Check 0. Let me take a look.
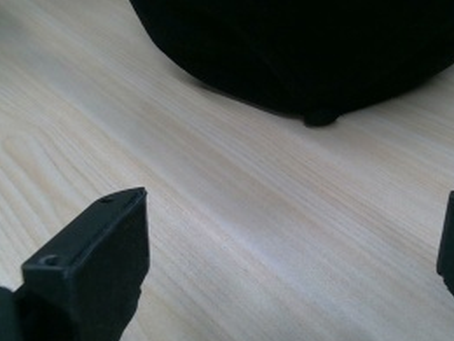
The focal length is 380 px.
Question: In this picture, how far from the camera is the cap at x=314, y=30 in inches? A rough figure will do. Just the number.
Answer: 6

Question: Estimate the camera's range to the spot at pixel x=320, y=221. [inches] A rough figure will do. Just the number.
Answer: 6

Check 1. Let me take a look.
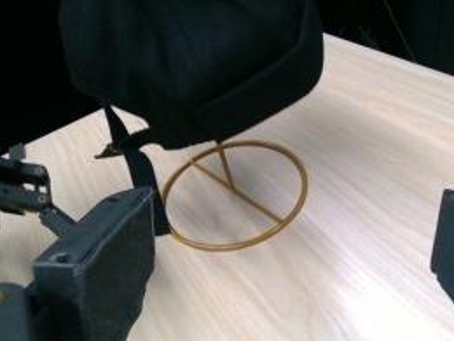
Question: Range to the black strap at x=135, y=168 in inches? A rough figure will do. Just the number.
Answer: 12

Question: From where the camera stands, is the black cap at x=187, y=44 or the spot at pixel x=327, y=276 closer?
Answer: black cap at x=187, y=44

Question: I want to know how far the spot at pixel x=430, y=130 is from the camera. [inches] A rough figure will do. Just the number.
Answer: 16

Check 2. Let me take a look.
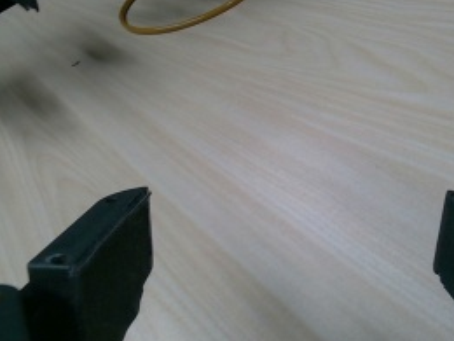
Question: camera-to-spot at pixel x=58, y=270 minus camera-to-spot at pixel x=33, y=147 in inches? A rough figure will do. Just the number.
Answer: -9

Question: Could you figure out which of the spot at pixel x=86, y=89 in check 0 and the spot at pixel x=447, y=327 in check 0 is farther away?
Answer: spot at pixel x=86, y=89 in check 0

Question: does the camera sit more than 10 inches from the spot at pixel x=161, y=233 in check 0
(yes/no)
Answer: No

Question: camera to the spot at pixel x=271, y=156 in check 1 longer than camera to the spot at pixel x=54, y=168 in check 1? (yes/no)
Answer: No

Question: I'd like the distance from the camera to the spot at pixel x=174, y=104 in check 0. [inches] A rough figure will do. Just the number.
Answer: 8

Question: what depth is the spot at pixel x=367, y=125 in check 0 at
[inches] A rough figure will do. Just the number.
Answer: 7

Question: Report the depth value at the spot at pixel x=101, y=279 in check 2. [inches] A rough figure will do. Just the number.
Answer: 3

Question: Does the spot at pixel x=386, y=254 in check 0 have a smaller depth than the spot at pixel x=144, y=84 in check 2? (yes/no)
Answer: Yes

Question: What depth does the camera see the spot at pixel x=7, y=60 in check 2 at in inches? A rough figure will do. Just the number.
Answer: 17

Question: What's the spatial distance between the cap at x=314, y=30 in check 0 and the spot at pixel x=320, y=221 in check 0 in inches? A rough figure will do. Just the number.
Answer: 3

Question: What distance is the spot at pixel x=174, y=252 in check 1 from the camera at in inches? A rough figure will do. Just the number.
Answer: 14

